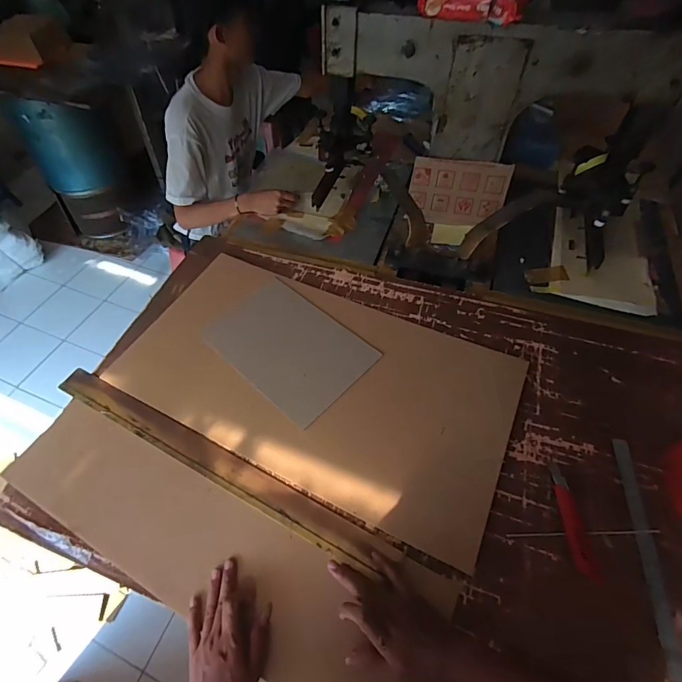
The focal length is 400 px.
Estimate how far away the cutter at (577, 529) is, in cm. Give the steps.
Edges: (550, 462), (592, 581)
Physical size parallel to the image plane ~ 19.8 cm
Size in pixels = sqrt((592 - 550)**2 + (581 - 462)**2) = 126 px
Distance from the camera = focal length * physical size / size in pixels = 400 * 19.8 / 126 = 62.9 cm
